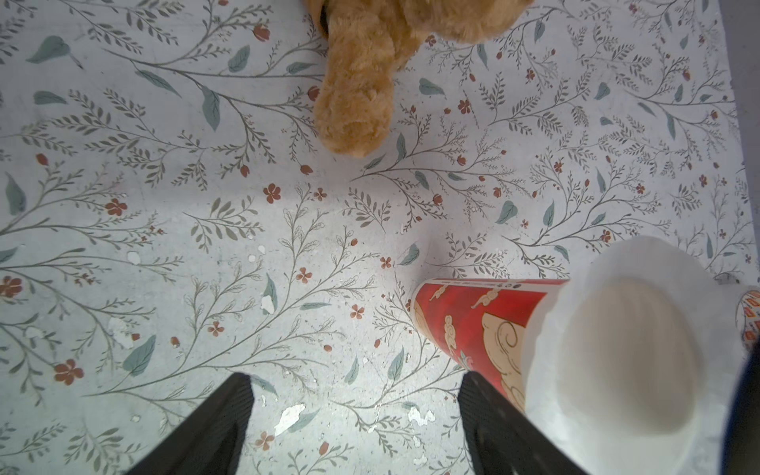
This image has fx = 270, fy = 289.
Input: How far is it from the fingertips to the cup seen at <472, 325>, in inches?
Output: 3.8
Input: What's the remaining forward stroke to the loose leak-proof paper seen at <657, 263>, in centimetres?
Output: 3.5
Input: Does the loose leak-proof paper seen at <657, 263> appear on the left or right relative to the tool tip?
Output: right
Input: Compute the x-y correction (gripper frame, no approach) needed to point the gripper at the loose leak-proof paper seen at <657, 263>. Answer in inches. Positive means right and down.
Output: 5.1, -1.0
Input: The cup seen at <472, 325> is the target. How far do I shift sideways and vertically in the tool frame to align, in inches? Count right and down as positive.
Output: 2.7, 1.3
